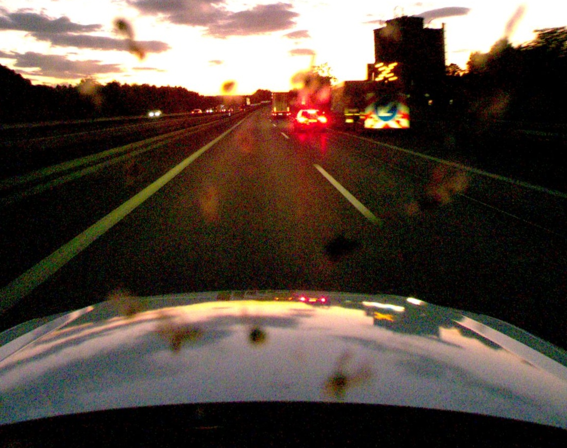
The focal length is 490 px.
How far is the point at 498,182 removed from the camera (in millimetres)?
10026

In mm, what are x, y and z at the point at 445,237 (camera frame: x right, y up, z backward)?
(1840, -123, -5957)

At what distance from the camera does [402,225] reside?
6.57 m

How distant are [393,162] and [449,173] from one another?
2698mm

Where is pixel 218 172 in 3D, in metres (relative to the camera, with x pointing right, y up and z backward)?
(-1.55, 1.18, -11.70)

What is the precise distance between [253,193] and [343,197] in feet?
5.28

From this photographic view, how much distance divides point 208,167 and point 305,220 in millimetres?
6534

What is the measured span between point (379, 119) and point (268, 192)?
19.6m

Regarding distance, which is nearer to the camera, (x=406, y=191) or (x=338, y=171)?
(x=406, y=191)

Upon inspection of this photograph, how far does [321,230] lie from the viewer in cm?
625

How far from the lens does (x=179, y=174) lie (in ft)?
37.7

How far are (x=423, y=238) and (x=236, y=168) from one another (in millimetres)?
7465

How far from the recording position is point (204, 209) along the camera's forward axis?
7.67m

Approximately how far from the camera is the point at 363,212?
7.34 m

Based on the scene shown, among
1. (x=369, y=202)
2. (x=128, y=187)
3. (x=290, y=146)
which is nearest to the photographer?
(x=369, y=202)

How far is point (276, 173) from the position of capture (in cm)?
1157

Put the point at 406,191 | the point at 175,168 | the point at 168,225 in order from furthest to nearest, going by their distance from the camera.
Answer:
the point at 175,168 > the point at 406,191 > the point at 168,225

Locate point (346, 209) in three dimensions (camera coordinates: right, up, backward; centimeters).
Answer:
(92, 22, -751)

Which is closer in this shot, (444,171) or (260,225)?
(260,225)

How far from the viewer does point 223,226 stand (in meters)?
6.46

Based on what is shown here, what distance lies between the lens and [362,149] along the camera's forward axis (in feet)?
58.4

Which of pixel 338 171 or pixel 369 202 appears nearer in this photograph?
pixel 369 202

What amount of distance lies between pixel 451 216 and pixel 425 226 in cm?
74
